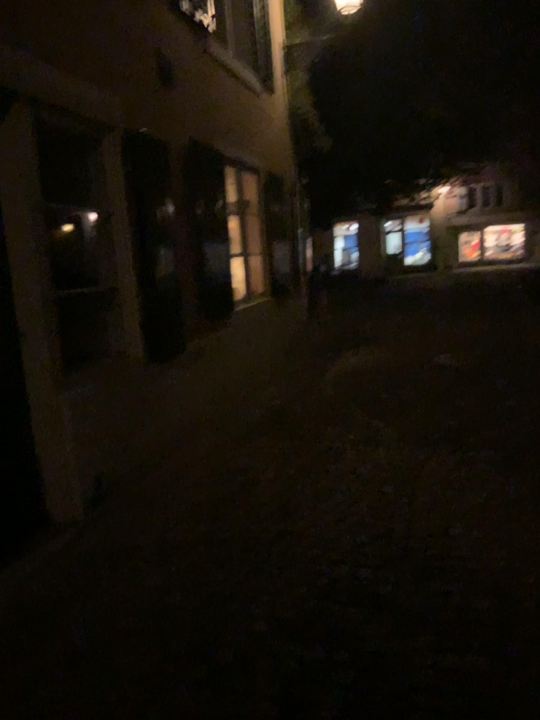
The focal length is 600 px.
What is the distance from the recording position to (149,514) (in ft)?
11.3

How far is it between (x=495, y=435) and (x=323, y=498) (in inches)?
54.9

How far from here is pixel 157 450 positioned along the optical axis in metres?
4.18

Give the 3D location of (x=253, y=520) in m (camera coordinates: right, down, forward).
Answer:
(-0.09, 0.93, 3.34)

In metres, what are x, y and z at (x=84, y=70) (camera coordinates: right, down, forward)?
(-1.06, -1.62, 3.48)

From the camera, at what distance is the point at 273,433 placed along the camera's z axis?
4.57 metres

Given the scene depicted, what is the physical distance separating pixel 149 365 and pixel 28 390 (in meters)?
1.02

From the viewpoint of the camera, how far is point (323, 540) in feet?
10.2

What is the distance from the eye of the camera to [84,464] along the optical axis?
3.39 metres

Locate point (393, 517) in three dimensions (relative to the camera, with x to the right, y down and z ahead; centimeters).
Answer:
(68, 90, 329)

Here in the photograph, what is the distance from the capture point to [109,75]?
3713mm

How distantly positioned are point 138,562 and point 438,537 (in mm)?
1495

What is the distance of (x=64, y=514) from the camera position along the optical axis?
3.28 meters

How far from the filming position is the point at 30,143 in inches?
119

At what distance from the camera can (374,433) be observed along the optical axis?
4.43 m
